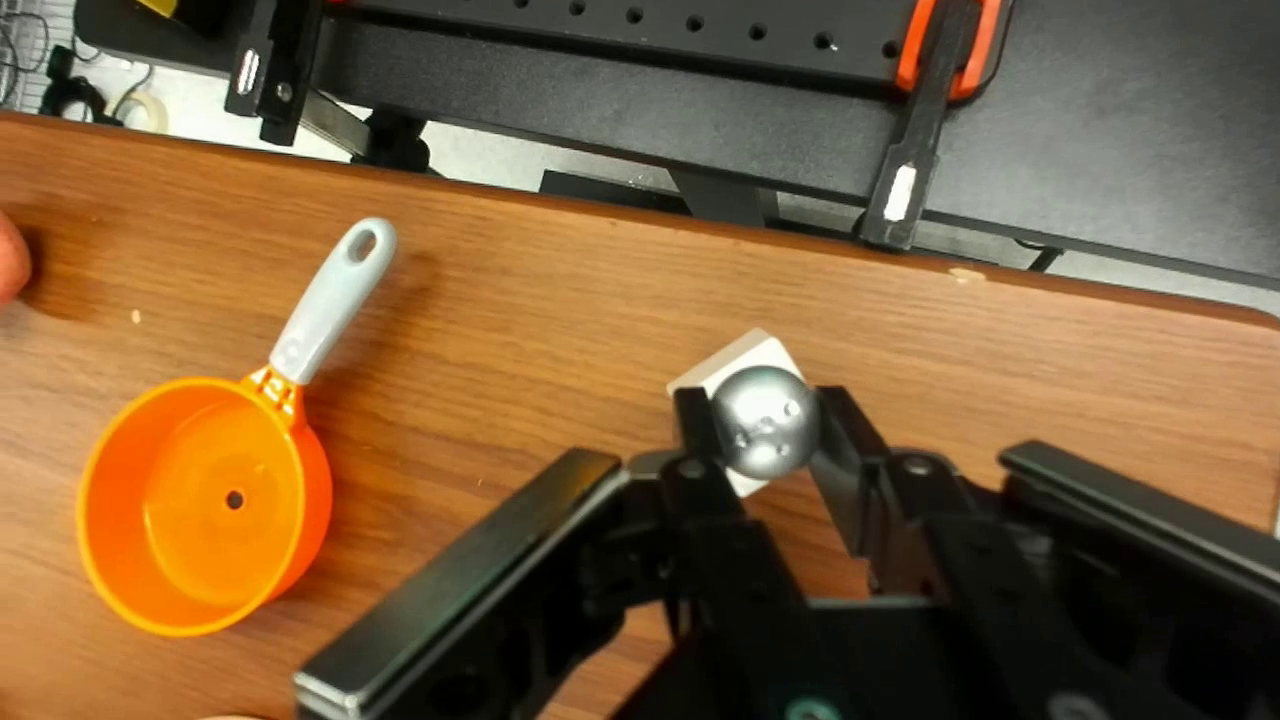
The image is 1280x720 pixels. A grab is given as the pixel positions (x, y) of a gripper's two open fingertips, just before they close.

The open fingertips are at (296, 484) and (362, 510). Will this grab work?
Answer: Yes

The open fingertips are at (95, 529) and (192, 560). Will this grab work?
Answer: No

